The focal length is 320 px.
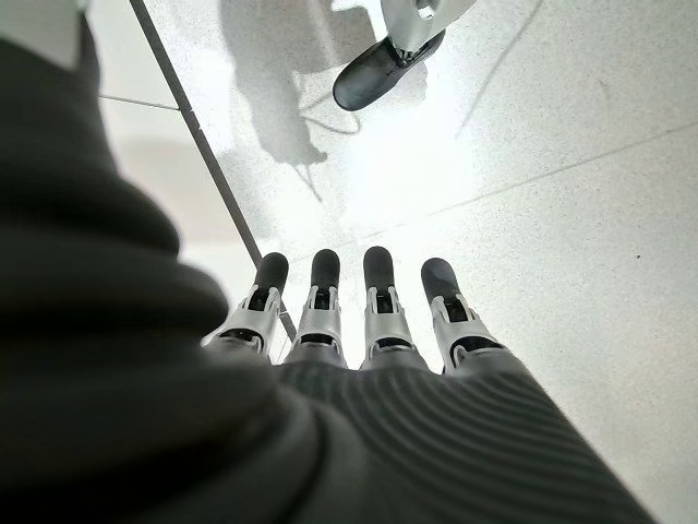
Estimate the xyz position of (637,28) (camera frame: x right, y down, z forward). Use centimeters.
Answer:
(41.9, -31.2, 41.1)

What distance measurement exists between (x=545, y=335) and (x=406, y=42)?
52.1cm

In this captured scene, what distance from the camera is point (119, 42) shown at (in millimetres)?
374

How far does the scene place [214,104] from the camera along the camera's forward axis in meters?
0.513

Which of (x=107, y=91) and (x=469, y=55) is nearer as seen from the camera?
(x=107, y=91)

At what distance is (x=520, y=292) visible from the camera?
550mm

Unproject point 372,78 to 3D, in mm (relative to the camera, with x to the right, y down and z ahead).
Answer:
(71, -258, 448)

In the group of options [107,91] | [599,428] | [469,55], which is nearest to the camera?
[107,91]

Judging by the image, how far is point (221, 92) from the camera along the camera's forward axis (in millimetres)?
507

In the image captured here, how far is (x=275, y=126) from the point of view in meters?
0.514

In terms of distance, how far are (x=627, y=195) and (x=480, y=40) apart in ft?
1.039

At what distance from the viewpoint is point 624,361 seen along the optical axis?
0.563m

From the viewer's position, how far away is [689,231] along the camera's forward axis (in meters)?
0.480

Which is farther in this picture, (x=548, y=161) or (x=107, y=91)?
(x=548, y=161)

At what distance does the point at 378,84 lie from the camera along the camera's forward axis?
0.453 m

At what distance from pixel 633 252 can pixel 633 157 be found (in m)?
0.147

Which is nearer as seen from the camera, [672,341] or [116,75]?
[116,75]

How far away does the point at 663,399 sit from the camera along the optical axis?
573 mm

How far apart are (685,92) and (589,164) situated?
5.83 inches

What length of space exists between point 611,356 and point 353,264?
479 millimetres

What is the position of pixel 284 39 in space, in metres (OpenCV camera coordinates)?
(-0.054, -0.330, 0.476)

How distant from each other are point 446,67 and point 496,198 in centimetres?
20.6

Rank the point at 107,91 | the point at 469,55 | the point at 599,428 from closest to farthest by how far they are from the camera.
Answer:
the point at 107,91
the point at 469,55
the point at 599,428
